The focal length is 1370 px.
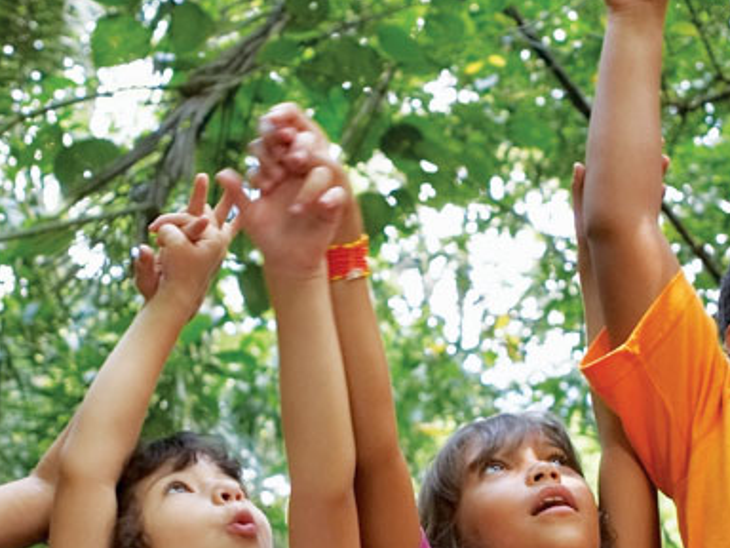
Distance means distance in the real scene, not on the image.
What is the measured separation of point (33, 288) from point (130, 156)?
1.92ft

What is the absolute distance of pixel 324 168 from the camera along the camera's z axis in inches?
51.7

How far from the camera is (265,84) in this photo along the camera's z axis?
2405mm

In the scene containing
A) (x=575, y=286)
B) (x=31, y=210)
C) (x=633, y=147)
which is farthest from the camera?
(x=575, y=286)

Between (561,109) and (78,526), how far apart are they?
2.10 meters

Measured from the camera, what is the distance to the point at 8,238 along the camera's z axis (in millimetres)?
2194

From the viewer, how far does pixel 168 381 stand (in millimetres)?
2556

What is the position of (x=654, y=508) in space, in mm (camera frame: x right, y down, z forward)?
(335, 272, 1595)

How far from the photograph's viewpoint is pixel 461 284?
15.8 feet

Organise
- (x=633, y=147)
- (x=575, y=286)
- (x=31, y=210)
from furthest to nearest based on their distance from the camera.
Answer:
(x=575, y=286) > (x=31, y=210) > (x=633, y=147)

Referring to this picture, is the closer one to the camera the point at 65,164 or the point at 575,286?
the point at 65,164

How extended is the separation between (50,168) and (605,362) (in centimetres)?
132

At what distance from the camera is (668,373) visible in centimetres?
149

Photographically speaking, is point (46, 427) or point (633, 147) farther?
point (46, 427)

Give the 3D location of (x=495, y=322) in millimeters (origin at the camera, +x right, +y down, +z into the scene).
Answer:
(442, 165, 4683)

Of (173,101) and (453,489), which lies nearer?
(453,489)

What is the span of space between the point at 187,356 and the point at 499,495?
3.96ft

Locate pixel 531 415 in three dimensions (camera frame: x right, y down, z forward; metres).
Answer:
(0.20, 0.17, 1.69)

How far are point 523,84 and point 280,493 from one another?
1.29m

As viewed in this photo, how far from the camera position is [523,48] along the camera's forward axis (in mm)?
3071

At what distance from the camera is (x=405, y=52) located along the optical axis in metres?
2.22

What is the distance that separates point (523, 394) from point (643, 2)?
2.82 metres

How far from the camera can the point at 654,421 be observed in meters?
1.52
